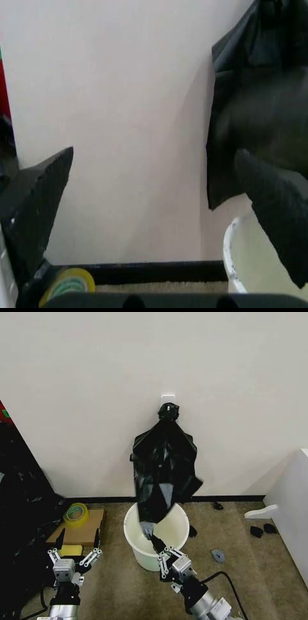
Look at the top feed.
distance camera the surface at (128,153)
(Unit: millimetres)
roughly 516 mm
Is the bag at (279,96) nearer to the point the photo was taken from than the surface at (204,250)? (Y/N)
Y
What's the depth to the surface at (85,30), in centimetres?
roughly 45 cm
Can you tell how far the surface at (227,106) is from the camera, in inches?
roughly 18 in
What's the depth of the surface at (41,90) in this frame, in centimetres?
roughly 47 cm
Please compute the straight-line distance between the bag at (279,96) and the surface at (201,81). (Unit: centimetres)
roughly 16 cm
